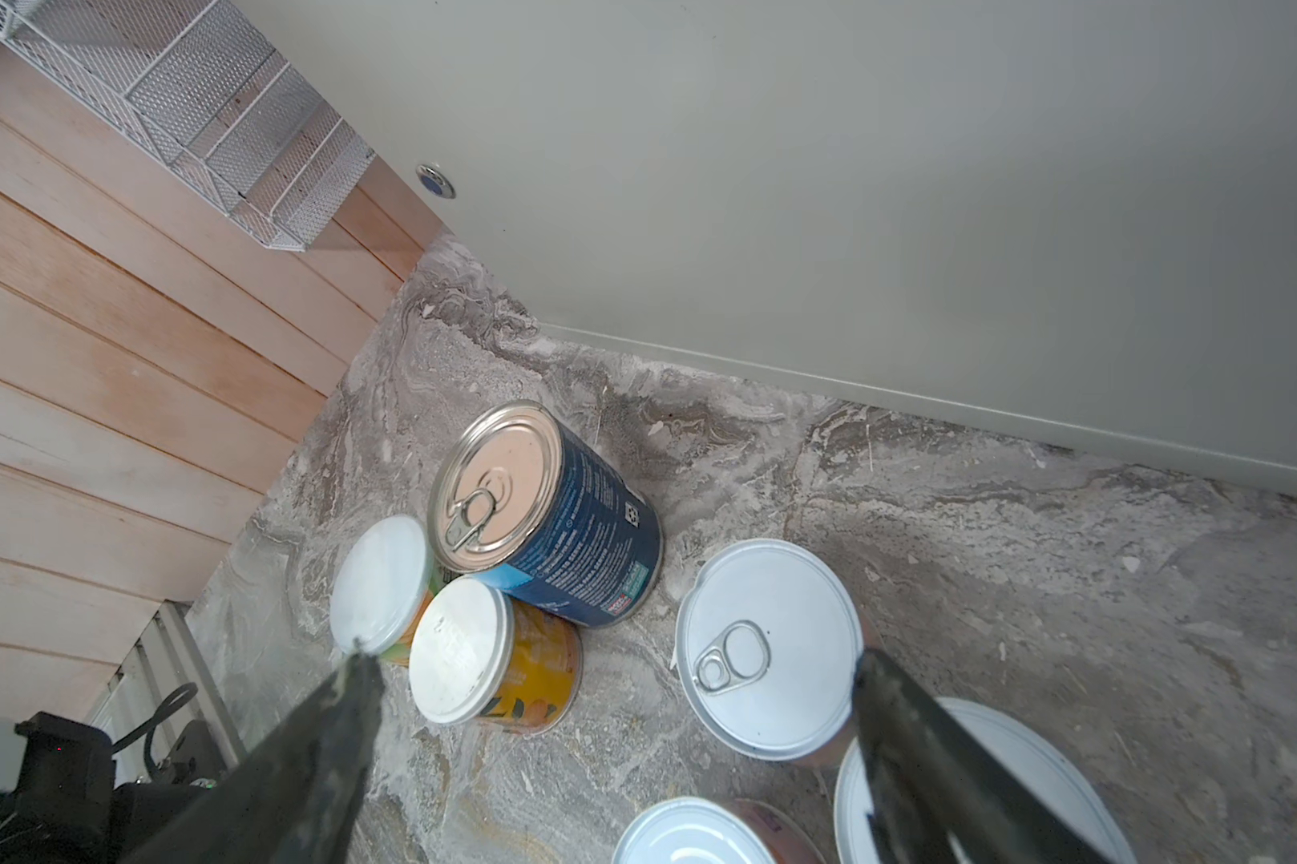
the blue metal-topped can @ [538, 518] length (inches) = 5.2
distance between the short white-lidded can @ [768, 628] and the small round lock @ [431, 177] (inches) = 11.8
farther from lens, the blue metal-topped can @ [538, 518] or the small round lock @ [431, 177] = small round lock
